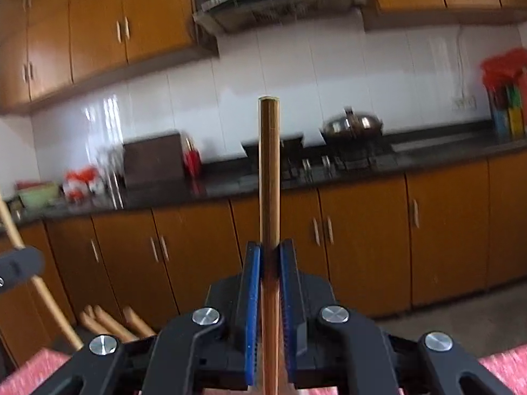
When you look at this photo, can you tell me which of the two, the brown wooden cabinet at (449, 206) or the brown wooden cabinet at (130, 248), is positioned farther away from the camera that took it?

Between the brown wooden cabinet at (130, 248) and the brown wooden cabinet at (449, 206), the one that lies farther from the camera is the brown wooden cabinet at (130, 248).

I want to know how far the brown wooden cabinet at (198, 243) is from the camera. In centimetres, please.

The depth of the brown wooden cabinet at (198, 243) is 142.8 cm.

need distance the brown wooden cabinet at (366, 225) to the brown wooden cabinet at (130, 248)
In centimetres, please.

The Euclidean distance from the brown wooden cabinet at (366, 225) to the brown wooden cabinet at (130, 248) measures 109.0 cm.

